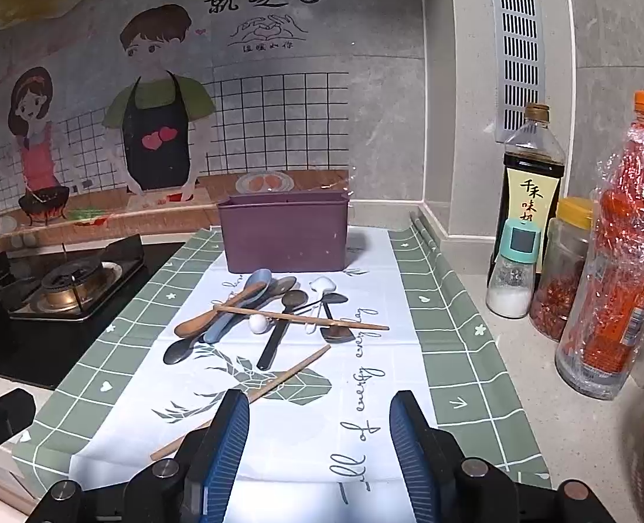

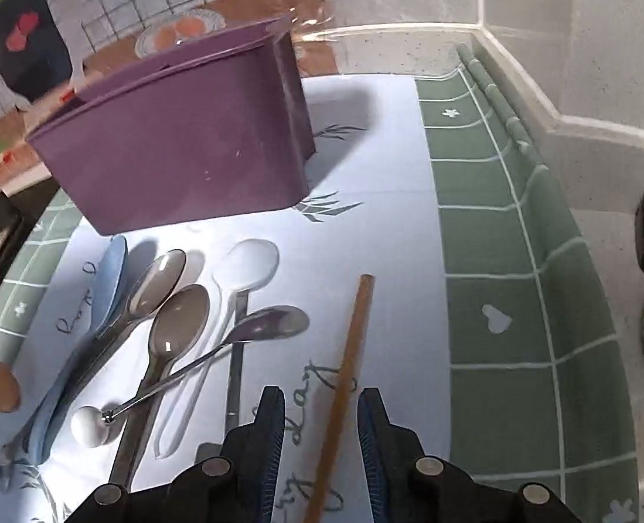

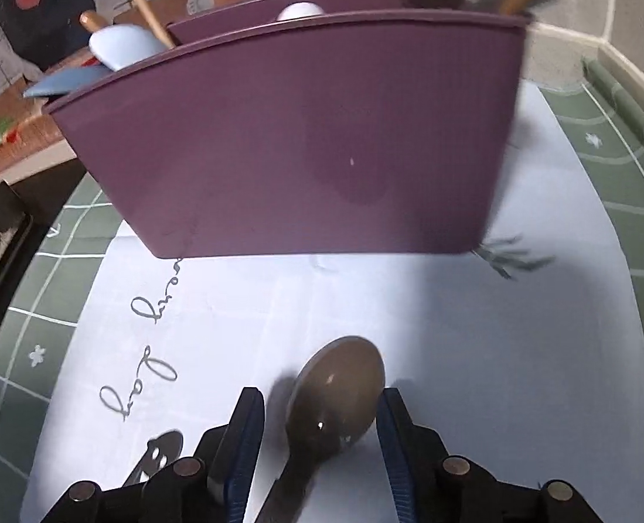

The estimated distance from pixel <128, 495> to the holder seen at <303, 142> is 11.8 centimetres.
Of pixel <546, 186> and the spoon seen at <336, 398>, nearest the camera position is the spoon seen at <336, 398>.
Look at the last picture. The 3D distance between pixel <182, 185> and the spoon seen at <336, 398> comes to 10.4 centimetres.
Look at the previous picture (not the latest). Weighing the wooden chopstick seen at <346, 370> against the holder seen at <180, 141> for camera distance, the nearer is the wooden chopstick.
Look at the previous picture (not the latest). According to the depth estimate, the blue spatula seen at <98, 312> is 19.6 centimetres from the camera.
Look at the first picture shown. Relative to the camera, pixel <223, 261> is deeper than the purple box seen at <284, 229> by 8.0 centimetres.
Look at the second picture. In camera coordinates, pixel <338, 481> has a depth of 12.0 centimetres.
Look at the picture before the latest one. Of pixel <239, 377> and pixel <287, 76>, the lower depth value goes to pixel <239, 377>.
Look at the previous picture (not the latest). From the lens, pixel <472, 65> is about 25.7 centimetres away.
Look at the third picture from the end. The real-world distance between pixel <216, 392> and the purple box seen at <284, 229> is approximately 26.4 centimetres.
